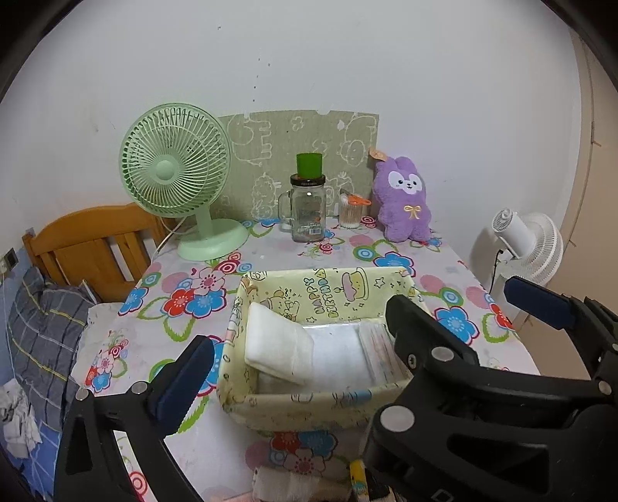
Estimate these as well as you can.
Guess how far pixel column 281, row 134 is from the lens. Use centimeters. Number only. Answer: 49.8
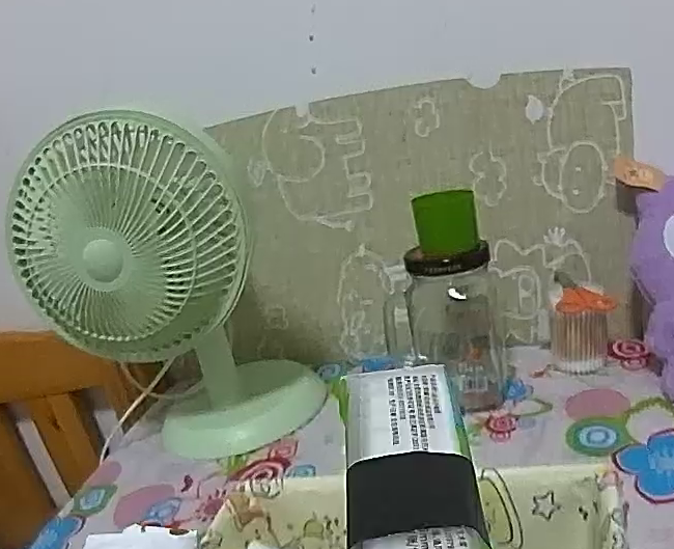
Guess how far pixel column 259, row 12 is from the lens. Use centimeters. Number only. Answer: 61.9
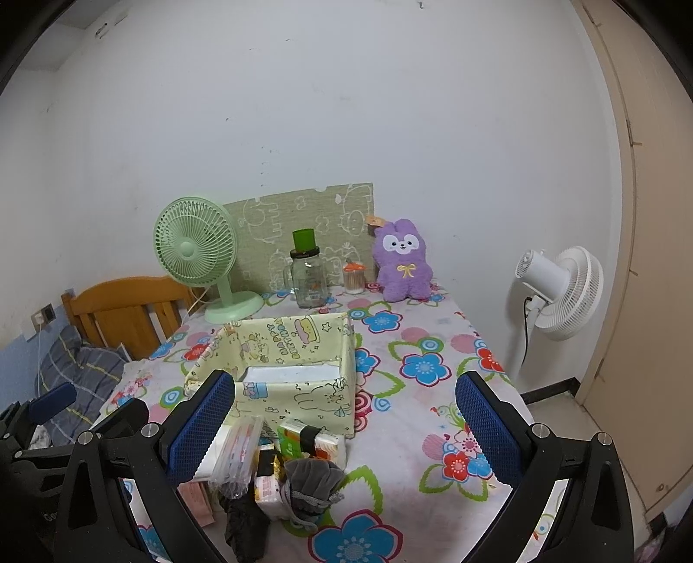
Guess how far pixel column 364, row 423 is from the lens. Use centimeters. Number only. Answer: 31.0
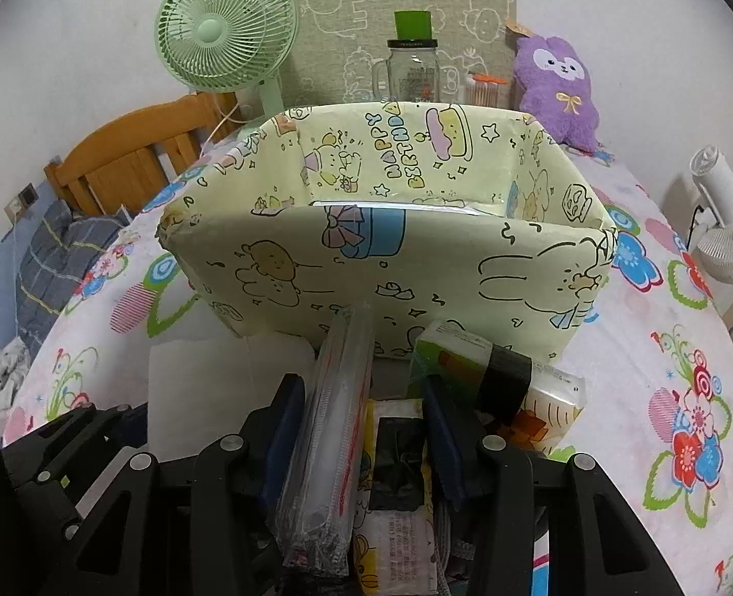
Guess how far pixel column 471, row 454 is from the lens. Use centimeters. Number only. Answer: 7.1
